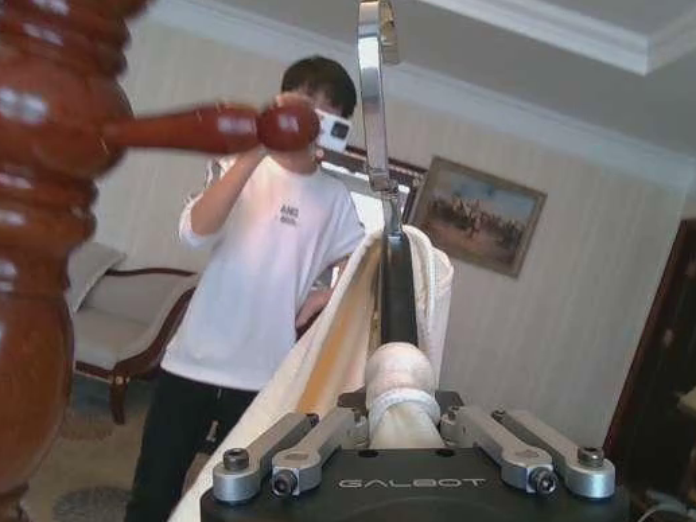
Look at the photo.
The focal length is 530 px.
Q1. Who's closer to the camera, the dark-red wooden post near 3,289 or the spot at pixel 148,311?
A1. the dark-red wooden post near 3,289

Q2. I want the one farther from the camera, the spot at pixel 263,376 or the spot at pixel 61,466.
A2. the spot at pixel 61,466

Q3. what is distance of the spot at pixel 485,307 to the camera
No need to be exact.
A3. 3.6 meters

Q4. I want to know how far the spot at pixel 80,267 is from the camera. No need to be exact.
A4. 3.4 meters

